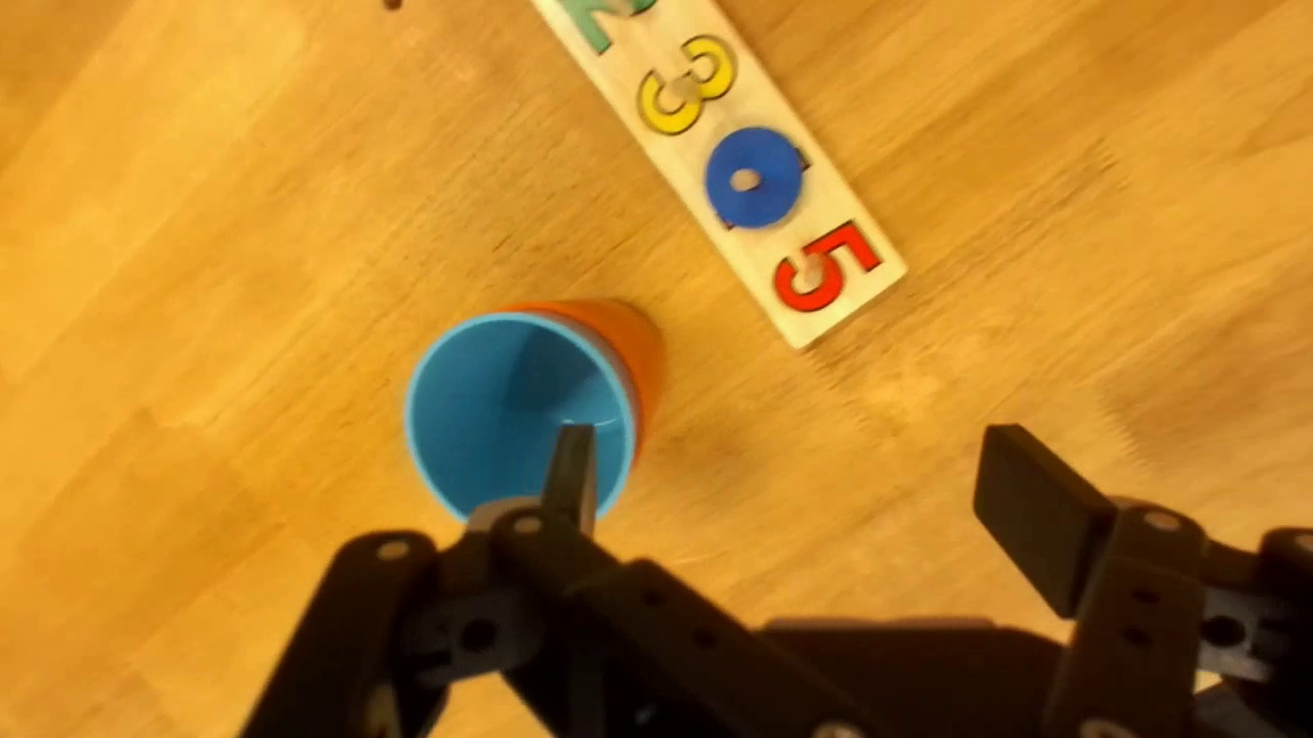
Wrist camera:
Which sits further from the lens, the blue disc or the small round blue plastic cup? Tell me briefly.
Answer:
The small round blue plastic cup.
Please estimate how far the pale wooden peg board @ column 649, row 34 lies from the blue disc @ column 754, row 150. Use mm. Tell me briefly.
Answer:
My estimate is 62 mm.
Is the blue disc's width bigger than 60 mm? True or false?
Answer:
False
